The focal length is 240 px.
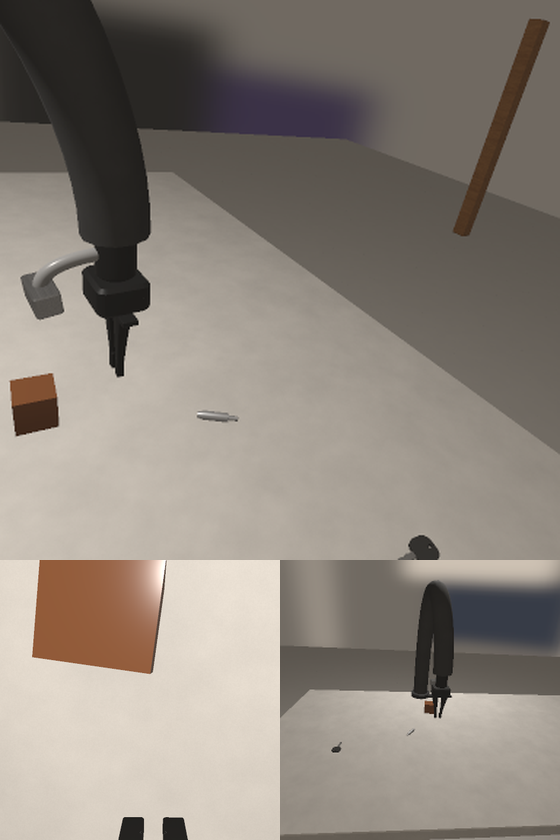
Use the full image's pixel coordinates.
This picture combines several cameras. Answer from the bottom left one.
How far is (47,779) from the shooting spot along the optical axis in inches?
5.16

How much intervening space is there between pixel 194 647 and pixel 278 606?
0.044 metres

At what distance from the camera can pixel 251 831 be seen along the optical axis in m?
0.126

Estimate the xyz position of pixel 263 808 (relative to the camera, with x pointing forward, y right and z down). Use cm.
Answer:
(12.4, 6.6, 5.7)

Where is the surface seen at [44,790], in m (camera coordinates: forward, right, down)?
(0.132, -0.050, 0.047)

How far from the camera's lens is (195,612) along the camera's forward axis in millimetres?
114

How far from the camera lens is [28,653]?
0.123 meters

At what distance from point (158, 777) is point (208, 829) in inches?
1.56

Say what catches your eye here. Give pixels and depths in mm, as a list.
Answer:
- block (98,602): 79 mm

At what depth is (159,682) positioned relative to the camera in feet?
0.393

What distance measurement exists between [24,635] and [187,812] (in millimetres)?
122

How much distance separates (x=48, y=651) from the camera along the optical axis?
82mm

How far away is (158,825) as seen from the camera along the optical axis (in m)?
0.130

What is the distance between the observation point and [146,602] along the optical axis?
7.7 cm
